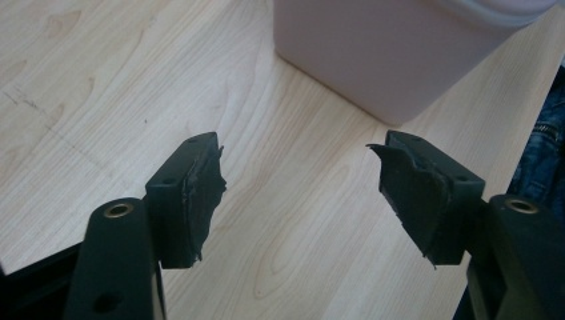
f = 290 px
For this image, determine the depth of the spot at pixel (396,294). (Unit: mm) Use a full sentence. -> Looking through the camera, the spot at pixel (396,294) is about 217 millimetres away.
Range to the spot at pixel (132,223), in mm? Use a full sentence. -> The spot at pixel (132,223) appears at a camera distance of 67 millimetres.
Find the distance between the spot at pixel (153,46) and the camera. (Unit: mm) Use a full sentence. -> From the viewpoint of this photo, the spot at pixel (153,46) is 269 millimetres away.
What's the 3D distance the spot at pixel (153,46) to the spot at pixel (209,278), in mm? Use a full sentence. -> A string stretched from the spot at pixel (153,46) to the spot at pixel (209,278) would measure 212 millimetres.
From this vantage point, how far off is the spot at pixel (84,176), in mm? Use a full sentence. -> In this image, the depth of the spot at pixel (84,176) is roughly 228 millimetres.
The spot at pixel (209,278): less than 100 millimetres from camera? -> Nope
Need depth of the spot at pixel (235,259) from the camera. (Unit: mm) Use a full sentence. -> Relative to the camera, the spot at pixel (235,259) sits at a depth of 217 millimetres.
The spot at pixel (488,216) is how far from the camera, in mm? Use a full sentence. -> The range from the camera to the spot at pixel (488,216) is 70 millimetres.
